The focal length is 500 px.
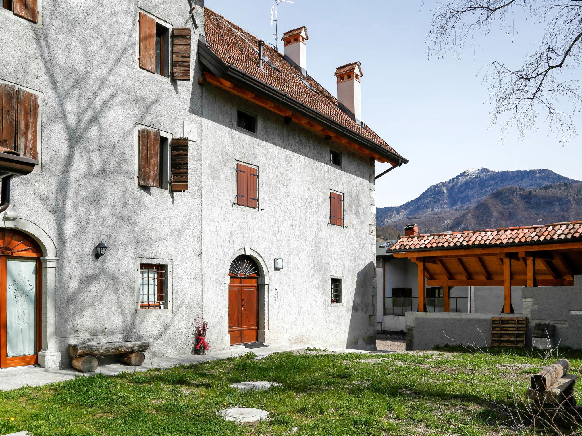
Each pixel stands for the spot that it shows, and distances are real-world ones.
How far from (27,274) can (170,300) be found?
3.01 m

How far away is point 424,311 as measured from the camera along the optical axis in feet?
51.2

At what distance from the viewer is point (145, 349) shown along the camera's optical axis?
9.65 meters

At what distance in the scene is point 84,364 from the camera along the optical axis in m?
8.55

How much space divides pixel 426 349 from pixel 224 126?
8.83 metres

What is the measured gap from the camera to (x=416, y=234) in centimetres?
1798

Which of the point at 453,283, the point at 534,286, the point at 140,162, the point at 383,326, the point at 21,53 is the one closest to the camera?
the point at 21,53

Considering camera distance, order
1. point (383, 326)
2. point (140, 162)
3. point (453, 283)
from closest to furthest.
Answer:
point (140, 162) → point (453, 283) → point (383, 326)

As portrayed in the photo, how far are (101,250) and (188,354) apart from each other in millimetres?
3202

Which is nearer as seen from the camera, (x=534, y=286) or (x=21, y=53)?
(x=21, y=53)

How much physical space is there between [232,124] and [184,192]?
2509mm

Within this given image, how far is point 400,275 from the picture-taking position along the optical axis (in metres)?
29.2

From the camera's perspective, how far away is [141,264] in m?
10.6

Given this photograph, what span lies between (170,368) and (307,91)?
11.3 metres

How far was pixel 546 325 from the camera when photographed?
12.9 metres

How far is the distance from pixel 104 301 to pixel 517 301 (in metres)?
20.8

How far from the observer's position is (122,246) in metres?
10.1

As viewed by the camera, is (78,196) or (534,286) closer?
(78,196)

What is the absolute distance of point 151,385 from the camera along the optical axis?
7.37 metres

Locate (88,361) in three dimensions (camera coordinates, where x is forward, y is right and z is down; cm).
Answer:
(862, -349, 247)

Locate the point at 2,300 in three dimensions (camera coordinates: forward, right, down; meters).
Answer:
(8.33, -4.79, 1.38)

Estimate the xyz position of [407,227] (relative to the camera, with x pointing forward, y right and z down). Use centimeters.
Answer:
(2056, 477, 39)

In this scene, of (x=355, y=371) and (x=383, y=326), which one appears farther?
(x=383, y=326)
